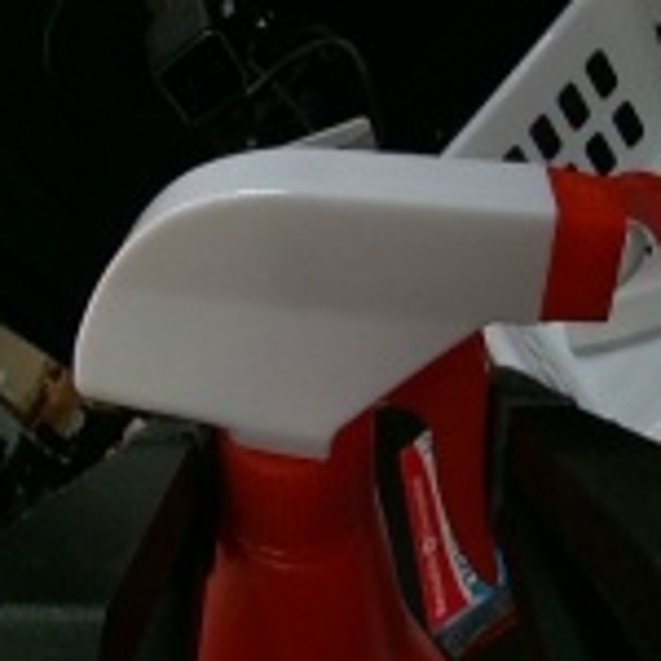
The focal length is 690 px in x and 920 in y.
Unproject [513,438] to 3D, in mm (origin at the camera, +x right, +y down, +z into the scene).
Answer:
(30, 13, 115)

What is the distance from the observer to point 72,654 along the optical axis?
0.234ft

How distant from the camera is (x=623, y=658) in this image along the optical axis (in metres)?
0.109

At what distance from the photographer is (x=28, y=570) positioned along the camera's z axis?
8.0cm

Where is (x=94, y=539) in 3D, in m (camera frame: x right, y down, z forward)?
(-0.029, 0.019, 0.085)

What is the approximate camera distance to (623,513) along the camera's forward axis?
86 millimetres

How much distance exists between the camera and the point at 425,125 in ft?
2.460

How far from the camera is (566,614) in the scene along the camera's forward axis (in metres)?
0.113

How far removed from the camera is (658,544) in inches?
3.16

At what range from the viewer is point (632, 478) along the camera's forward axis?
94mm

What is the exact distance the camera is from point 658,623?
7.7 cm

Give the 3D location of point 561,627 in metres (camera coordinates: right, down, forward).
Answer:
(0.037, 0.036, 0.112)
